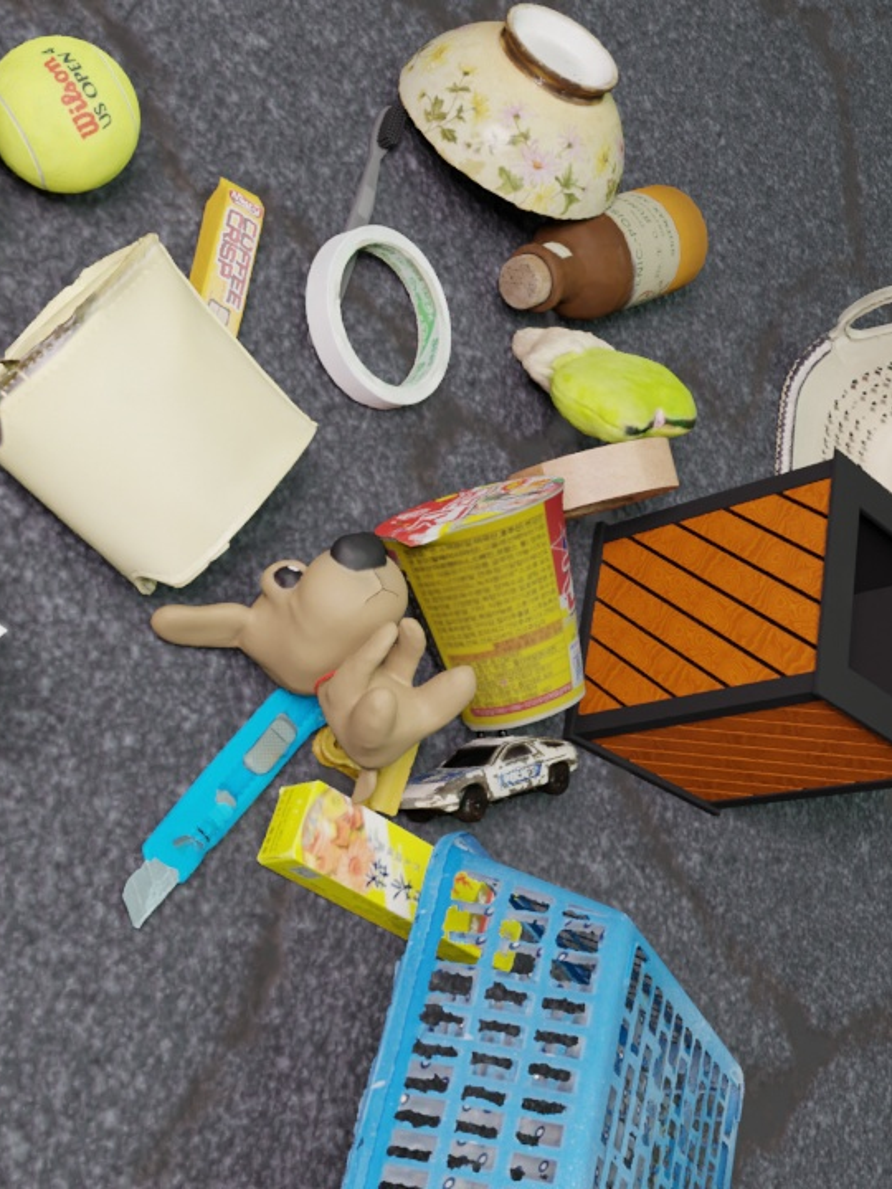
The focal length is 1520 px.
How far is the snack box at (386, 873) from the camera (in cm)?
73.6
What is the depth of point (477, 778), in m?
0.76
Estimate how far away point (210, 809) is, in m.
0.69
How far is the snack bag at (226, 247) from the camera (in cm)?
73.8
